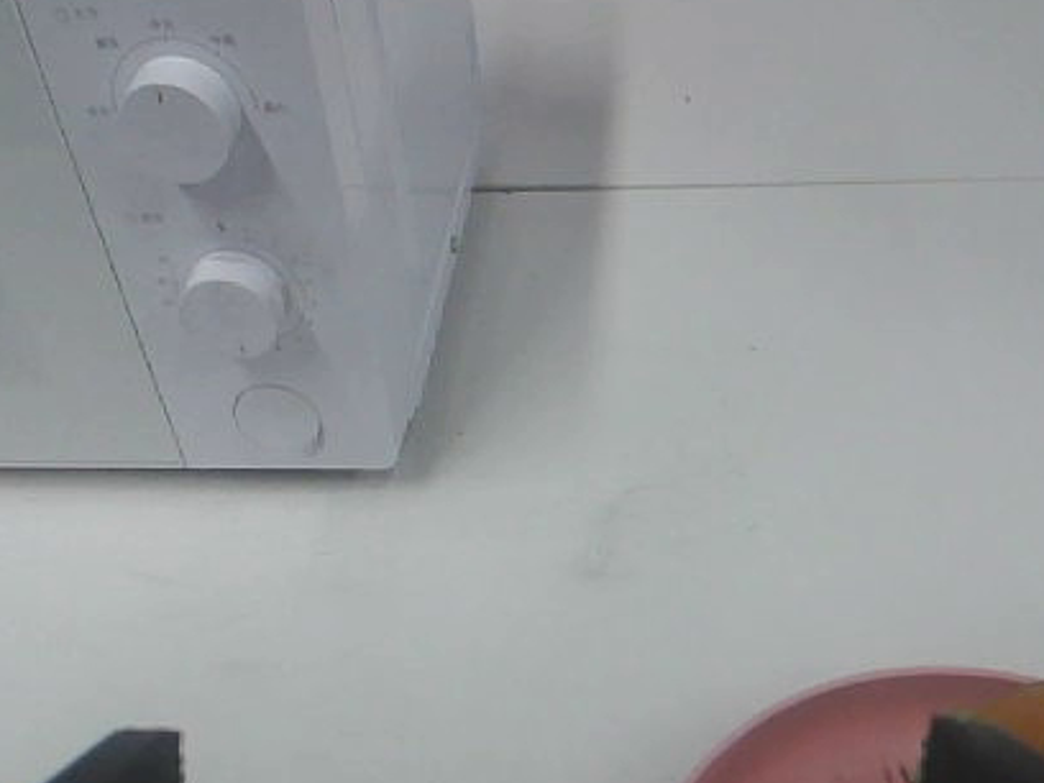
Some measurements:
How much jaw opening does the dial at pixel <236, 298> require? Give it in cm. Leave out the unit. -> 3.8
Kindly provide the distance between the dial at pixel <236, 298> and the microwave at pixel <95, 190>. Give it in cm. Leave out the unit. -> 6.0
